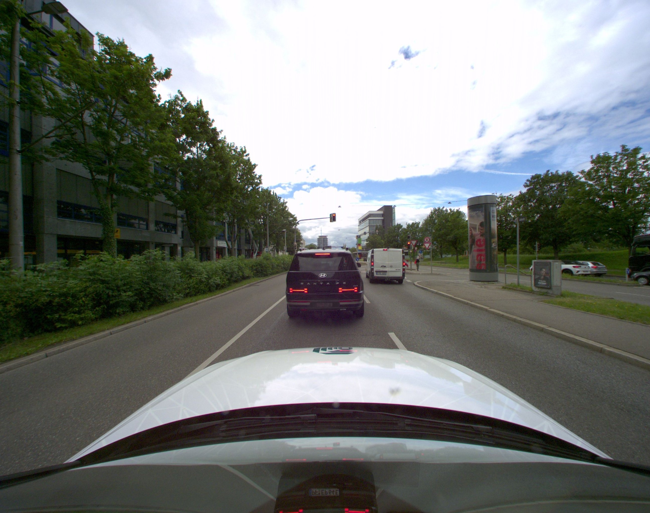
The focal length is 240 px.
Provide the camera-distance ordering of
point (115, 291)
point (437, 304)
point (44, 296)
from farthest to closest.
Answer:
point (437, 304), point (115, 291), point (44, 296)

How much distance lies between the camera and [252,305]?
8.12 meters

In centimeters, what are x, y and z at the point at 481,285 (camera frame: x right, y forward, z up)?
(734, 1178, -145)

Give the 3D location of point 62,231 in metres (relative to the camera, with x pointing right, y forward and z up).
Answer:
(-15.32, 13.96, 1.34)

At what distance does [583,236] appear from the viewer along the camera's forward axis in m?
29.4

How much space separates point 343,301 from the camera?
525cm

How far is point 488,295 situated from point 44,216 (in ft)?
71.4

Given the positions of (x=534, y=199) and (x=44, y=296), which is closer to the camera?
(x=44, y=296)

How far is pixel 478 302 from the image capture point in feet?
23.8

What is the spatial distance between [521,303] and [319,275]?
6080mm

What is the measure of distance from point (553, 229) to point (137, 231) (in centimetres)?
4520

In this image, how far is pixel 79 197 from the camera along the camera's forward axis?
15.1 meters

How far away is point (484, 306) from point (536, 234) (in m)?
38.0

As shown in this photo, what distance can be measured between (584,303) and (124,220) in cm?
2565

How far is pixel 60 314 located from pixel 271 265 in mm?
15150

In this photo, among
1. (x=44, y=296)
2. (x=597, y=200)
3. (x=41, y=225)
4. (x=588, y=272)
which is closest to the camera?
(x=44, y=296)

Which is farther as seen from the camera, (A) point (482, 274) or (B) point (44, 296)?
(A) point (482, 274)

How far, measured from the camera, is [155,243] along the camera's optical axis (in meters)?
23.6

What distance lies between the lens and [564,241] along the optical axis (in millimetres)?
33217

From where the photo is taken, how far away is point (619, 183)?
21157 millimetres

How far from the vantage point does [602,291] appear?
14580mm

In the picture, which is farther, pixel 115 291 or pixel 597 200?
pixel 597 200

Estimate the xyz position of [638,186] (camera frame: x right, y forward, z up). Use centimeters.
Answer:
(2597, 2044, 570)
